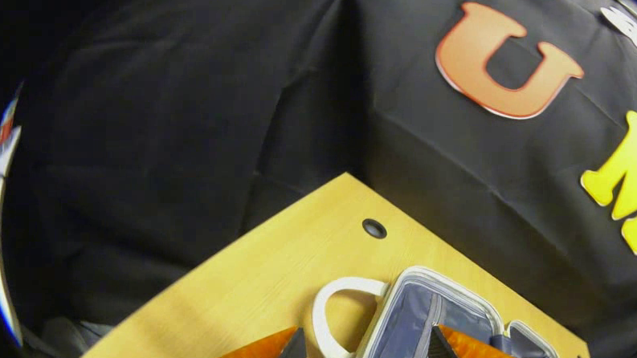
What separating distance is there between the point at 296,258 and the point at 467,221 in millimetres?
399

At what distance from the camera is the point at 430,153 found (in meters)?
0.496

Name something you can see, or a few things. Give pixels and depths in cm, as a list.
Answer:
- suitcase [384,351]: 18.9 cm

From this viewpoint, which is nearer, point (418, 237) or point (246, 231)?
point (418, 237)

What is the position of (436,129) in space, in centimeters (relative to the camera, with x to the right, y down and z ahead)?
(23.4, -12.5, 47.8)

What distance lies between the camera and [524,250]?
42.4 cm

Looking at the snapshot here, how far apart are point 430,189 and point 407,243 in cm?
15.5

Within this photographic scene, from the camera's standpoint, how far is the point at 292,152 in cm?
65.7

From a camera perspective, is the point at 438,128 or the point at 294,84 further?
the point at 294,84

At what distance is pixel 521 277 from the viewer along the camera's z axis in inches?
17.20

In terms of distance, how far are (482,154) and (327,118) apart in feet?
1.170

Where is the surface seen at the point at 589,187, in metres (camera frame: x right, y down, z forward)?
(0.572, -0.021, 0.318)

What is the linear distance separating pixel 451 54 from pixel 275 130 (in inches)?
17.96

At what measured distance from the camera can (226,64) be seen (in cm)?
45.2

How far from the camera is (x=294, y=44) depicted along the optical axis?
0.496 m

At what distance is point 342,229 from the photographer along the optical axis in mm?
408

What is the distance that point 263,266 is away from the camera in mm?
280

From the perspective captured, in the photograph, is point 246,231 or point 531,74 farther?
point 246,231
